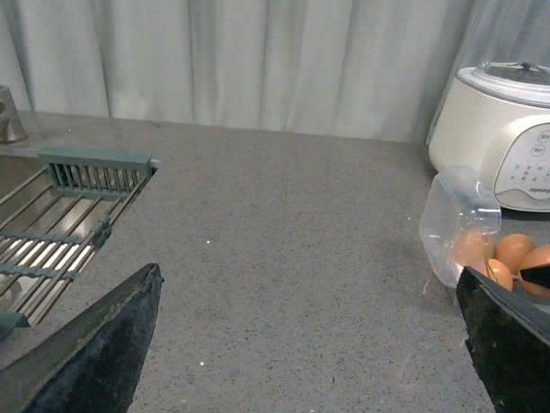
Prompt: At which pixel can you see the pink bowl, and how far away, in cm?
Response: No pink bowl in this image

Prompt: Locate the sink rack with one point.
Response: (58, 224)

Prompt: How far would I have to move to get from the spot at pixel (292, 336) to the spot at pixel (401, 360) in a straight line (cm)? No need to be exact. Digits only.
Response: 10

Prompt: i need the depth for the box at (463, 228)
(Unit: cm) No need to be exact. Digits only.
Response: 34

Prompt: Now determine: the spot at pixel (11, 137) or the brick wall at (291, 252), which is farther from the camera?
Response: Brick wall not visible

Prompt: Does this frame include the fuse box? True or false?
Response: False

